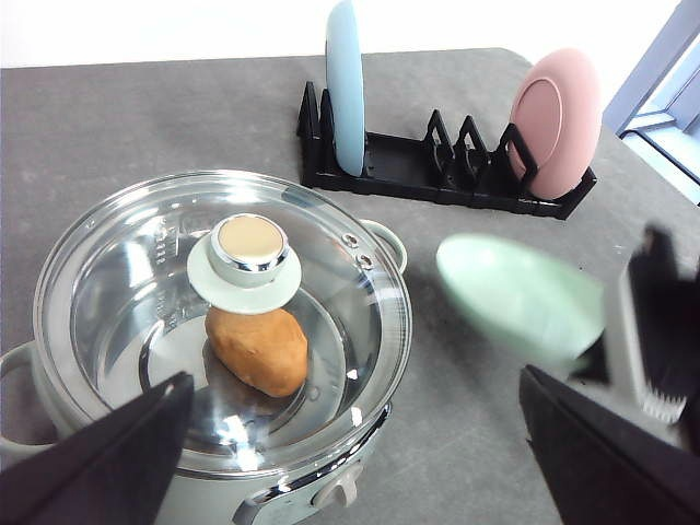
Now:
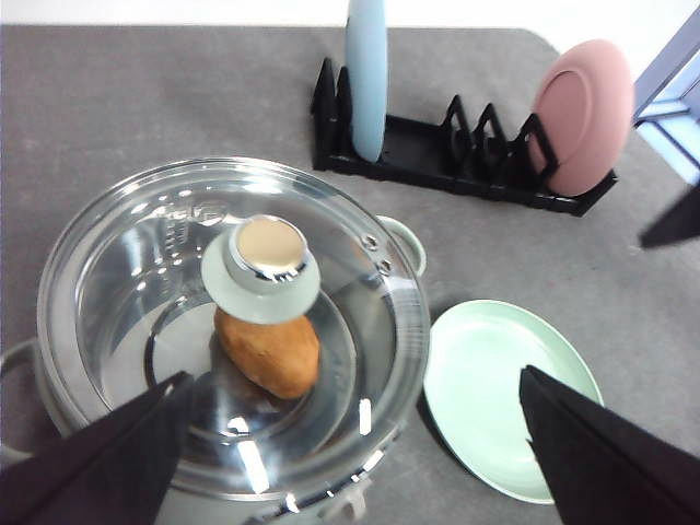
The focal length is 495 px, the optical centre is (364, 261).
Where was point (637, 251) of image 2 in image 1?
[622, 249]
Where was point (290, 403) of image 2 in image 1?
[282, 403]
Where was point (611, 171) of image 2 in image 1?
[589, 171]
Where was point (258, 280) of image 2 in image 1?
[241, 272]
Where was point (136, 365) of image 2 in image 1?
[133, 373]
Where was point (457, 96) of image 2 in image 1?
[436, 111]
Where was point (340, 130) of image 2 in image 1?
[324, 148]
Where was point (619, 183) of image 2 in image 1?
[599, 184]
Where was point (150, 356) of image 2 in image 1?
[146, 363]
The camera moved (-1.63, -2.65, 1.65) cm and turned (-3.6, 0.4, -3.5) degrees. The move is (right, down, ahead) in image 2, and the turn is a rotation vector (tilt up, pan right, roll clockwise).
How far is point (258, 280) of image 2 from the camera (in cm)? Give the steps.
Same point in image 1: (241, 272)
Lens distortion: small
Corrected for the turn = (241, 272) rotated by (3.6, -0.4, 3.5) degrees = (238, 233)
Disparity in y = 233 - 280 = -47 px
Pixels from centre = 233 - 261 = -28 px
Depth = (focal length * move down - pixels from centre * move ahead) / disparity = (495 * (-2.65) - (-28) * 1.65) / (-47) = (-1311.75 - (-46.2)) / (-47) = -1265.55 / (-47) = 26.9 cm
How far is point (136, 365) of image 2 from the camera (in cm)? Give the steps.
Same point in image 1: (133, 373)
Lens distortion: small
Corrected for the turn = (133, 373) rotated by (3.6, -0.4, 3.5) degrees = (126, 327)
Disparity in y = 327 - 365 = -38 px
Pixels from centre = 327 - 261 = 66 px
Depth = (focal length * move down - pixels from centre * move ahead) / disparity = (495 * (-2.65) - 66 * 1.65) / (-38) = (-1311.75 - 108.9) / (-38) = -1420.65 / (-38) = 37.4 cm
